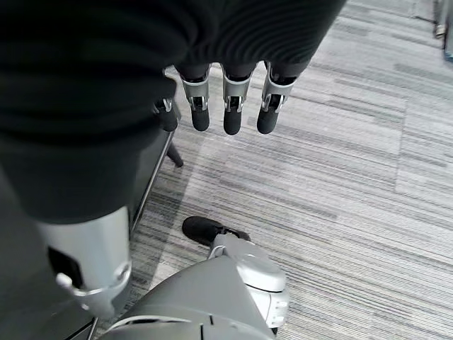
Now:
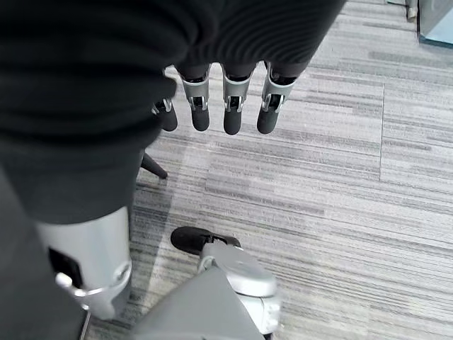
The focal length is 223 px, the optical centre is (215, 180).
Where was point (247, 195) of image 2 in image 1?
[261, 192]
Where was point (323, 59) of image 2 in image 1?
[349, 65]
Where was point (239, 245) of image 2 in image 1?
[250, 240]
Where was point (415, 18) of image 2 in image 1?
[442, 35]
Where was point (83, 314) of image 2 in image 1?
hidden
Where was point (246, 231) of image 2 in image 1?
[257, 228]
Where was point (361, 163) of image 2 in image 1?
[377, 172]
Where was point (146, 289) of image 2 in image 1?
[153, 274]
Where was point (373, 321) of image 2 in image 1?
[375, 328]
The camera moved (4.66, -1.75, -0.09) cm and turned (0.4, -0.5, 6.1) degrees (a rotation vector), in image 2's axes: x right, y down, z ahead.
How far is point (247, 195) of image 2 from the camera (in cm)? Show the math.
Same point in image 1: (261, 192)
Lens distortion: small
Without the rotation = (261, 192) rotated by (-0.4, 0.5, -6.1) degrees = (264, 189)
Disparity in x = 264 - 247 = 17 px
Pixels from centre = 264 - 215 = 49 px
Depth = (focal length * move right - pixels from centre * move ahead) / disparity = (223 * 4.66 - 49 * (-0.09)) / 17 = (1039.18 - (-4.41)) / 17 = 1043.59 / 17 = 61.4 cm
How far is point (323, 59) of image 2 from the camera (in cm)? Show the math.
Same point in image 1: (349, 65)
Lens distortion: small
Without the rotation = (349, 65) rotated by (-0.4, 0.5, -6.1) degrees = (338, 53)
Disparity in x = 338 - 323 = 15 px
Pixels from centre = 338 - 215 = 123 px
Depth = (focal length * move right - pixels from centre * move ahead) / disparity = (223 * 4.66 - 123 * (-0.09)) / 15 = (1039.18 - (-11.07)) / 15 = 1050.25 / 15 = 70.0 cm
